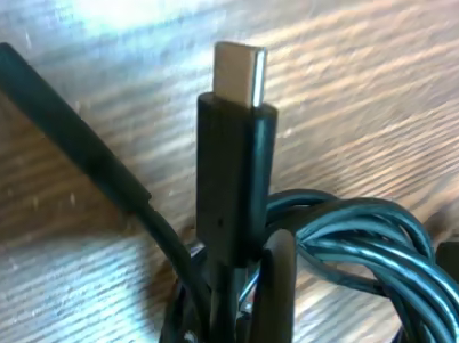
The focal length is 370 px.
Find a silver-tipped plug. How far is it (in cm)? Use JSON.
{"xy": [236, 71], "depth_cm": 7.2}
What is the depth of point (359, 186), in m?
0.145
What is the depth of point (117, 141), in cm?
10.7
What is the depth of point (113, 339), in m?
0.123
